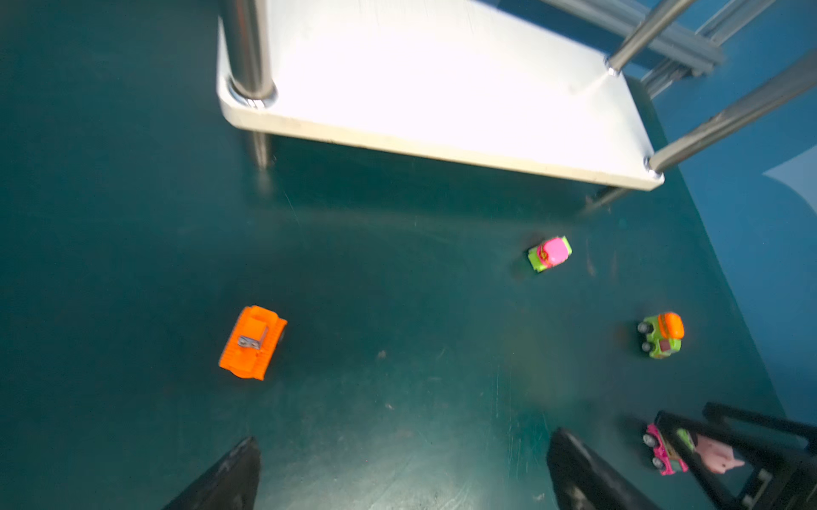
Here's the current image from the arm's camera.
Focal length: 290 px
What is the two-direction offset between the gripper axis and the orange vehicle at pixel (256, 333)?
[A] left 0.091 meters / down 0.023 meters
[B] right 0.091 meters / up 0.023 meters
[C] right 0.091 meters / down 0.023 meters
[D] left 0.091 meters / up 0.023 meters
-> A
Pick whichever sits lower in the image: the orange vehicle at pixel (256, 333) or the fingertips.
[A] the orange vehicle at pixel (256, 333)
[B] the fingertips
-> B
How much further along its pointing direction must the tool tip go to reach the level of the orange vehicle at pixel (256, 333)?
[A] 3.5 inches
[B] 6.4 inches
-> A
